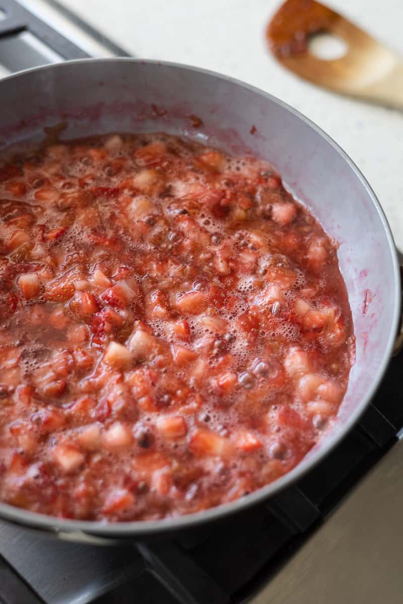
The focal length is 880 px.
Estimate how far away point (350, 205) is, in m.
0.469
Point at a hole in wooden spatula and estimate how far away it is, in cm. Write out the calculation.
Position in the image: (327, 46)
Endpoints: (308, 43), (347, 49)
Apparent span = √((347 - 308)² + (49 - 43)²) = 39 px
Actual span ≈ 2.7 cm
Distance from the camera = focal length · actual span / apparent span = 880 · 2.7 / 39 = 60.9 cm
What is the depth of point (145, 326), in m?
0.443
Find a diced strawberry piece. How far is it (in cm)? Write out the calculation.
Position in the image: (209, 444)
Endpoints: (190, 440), (232, 448)
Apparent span = √((232 - 190)² + (448 - 440)²) = 43 px
Actual span ≈ 2.0 cm
Distance from the camera = focal length · actual span / apparent span = 880 · 2.0 / 43 = 40.9 cm
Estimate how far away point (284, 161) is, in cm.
49.8
